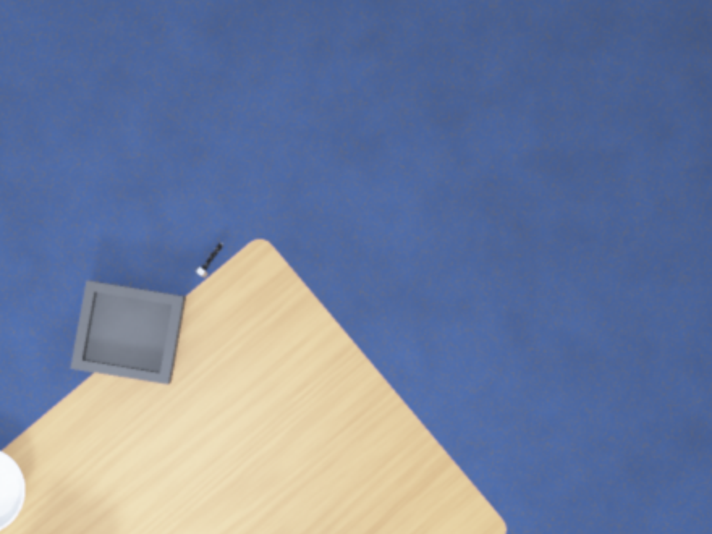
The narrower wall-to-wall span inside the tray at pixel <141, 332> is 0.06 m.
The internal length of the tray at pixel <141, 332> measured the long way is 0.06 m.
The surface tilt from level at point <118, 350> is 0°.
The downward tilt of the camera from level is 86°.
